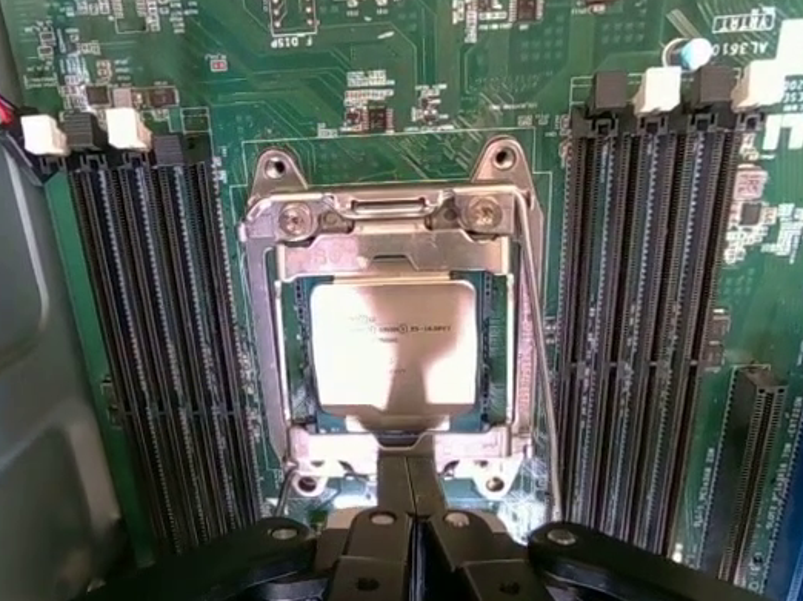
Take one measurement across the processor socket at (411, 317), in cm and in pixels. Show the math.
Actual span ~ 7.5 cm
Edge pixels: (253, 317), (529, 317)
Apparent span = 529 - 253 = 276 px
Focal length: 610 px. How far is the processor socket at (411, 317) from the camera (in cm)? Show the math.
Distance = focal length * actual span / apparent span = 610 * 7.5 / 276 = 16.6 cm
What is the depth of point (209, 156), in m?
0.152
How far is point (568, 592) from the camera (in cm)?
9.8
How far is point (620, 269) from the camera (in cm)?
15.3
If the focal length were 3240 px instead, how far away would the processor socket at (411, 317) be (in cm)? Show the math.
Distance = focal length * actual span / apparent span = 3240 * 7.5 / 276 = 88.0 cm
